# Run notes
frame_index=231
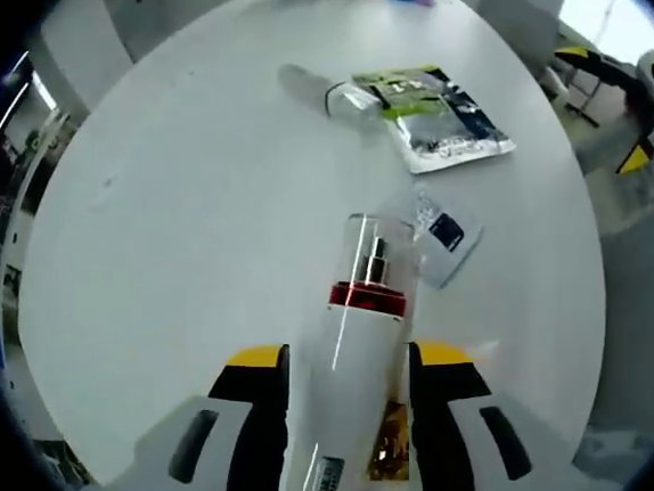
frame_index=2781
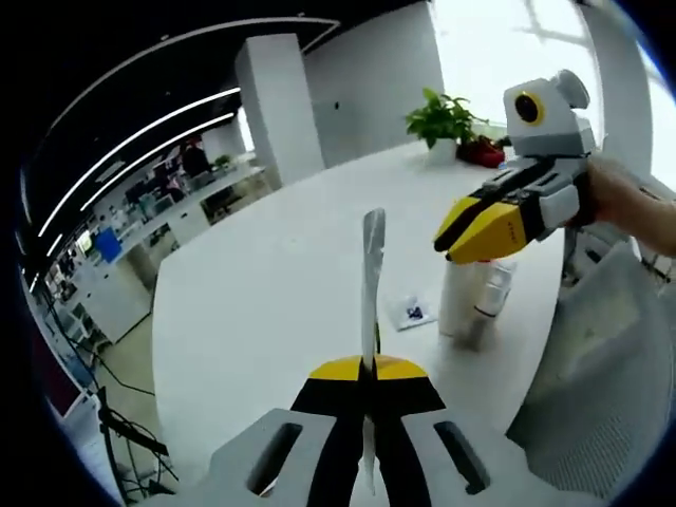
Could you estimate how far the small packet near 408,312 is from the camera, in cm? Maybe 33.0 centimeters.
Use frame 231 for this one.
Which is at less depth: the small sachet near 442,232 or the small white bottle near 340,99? I'd say the small sachet.
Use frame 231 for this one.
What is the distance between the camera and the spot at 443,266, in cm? Estimated at 14.3 centimeters.
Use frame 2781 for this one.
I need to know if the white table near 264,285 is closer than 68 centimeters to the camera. Yes
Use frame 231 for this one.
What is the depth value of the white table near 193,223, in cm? It's about 17.4 centimeters away.
